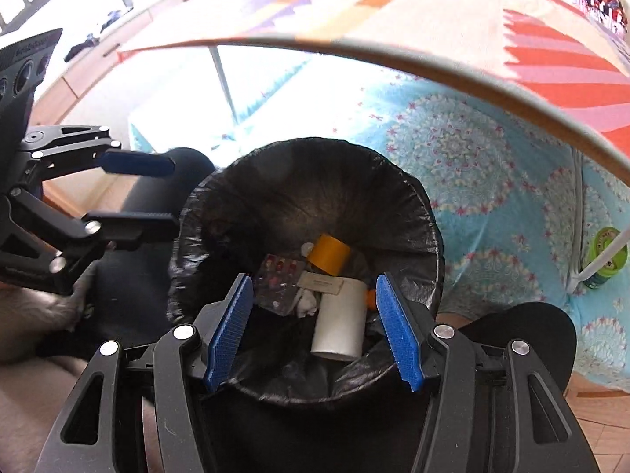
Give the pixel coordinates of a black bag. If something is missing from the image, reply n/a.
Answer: (311,174)
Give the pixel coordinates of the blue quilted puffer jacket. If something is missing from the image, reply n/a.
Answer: n/a
